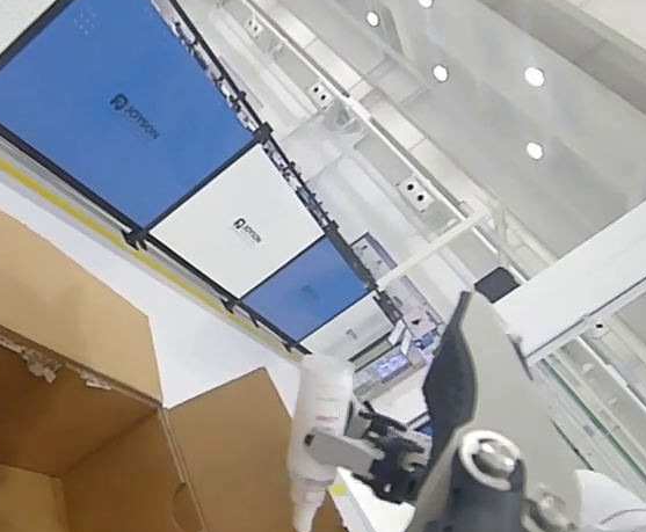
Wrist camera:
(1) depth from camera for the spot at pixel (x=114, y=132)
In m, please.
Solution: ~2.837 m
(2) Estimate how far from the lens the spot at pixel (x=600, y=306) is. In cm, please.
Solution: ~555.7 cm
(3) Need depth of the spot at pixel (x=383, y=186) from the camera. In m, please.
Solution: ~6.746 m
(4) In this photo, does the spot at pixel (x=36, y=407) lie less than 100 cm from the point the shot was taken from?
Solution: Yes
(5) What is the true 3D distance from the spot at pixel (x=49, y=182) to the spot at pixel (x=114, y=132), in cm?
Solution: ~45.2 cm
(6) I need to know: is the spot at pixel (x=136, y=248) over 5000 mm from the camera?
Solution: No
